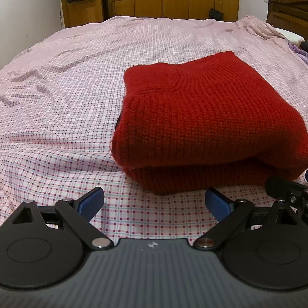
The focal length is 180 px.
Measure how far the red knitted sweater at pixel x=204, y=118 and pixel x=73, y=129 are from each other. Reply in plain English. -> Taking depth into account, the red knitted sweater at pixel x=204, y=118 and pixel x=73, y=129 are 206 mm apart.
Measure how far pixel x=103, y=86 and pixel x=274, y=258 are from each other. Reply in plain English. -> Taking depth into account, pixel x=103, y=86 and pixel x=274, y=258 are 371 mm apart.
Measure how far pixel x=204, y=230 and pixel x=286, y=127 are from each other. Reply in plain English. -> Taking depth into account, pixel x=204, y=230 and pixel x=286, y=127 are 113 mm apart.
